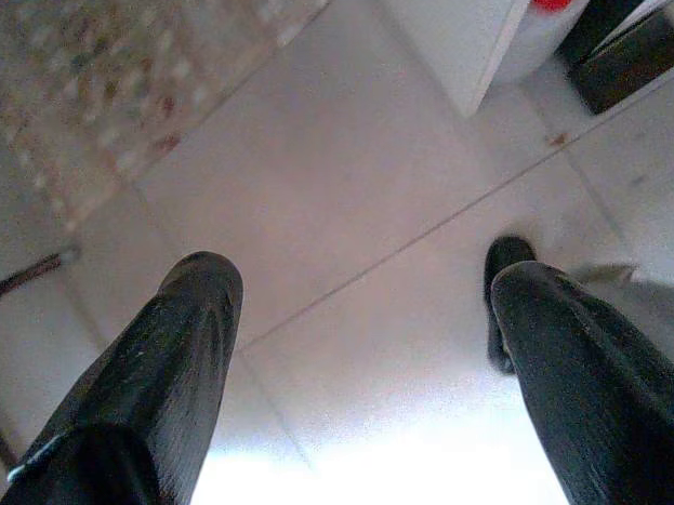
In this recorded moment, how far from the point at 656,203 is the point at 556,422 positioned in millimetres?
641

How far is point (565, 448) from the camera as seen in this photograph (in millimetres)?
74

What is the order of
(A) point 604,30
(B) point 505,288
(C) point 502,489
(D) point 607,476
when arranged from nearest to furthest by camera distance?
(D) point 607,476 → (B) point 505,288 → (A) point 604,30 → (C) point 502,489

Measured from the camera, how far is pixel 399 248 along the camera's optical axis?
652mm

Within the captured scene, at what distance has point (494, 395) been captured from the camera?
0.646 metres

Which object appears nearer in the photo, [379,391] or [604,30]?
[604,30]

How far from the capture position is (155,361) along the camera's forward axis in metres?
0.062

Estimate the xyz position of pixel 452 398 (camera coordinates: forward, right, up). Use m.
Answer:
(0.660, 0.175, -0.221)

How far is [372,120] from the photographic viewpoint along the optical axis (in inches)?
25.25

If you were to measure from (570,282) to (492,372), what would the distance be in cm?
61.3

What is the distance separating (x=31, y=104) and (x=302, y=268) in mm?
588

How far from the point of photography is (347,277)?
2.216ft

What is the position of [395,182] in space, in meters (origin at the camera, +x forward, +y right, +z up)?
(0.642, 0.086, 0.103)

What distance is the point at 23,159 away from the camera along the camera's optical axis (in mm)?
809

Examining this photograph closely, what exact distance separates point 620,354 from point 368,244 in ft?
1.965

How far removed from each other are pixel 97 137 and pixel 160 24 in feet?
0.730

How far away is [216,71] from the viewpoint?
2.268 ft

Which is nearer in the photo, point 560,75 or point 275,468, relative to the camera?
point 560,75

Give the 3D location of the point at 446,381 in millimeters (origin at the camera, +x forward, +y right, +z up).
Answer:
(659, 165, -194)

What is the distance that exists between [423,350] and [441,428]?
12.6 centimetres

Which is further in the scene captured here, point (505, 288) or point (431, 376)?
point (431, 376)

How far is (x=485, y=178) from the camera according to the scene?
2.018ft

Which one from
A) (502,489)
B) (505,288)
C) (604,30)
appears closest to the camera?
(505,288)
